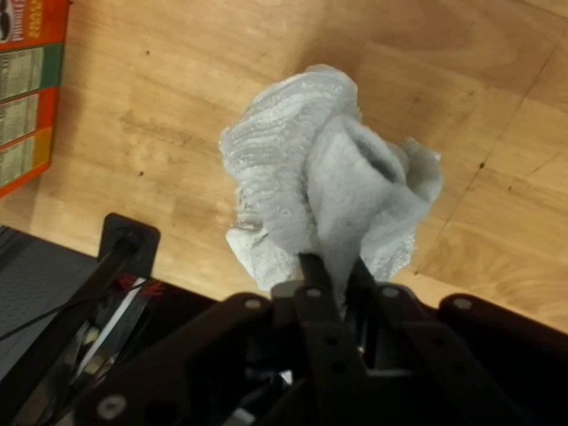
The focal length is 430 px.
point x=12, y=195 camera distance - 56.1 centimeters
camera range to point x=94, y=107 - 49.8 centimeters
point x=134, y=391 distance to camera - 8.4 centimeters
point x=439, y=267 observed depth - 55.1 centimeters
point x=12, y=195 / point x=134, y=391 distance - 58.7 centimeters
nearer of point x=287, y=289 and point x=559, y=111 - point x=287, y=289
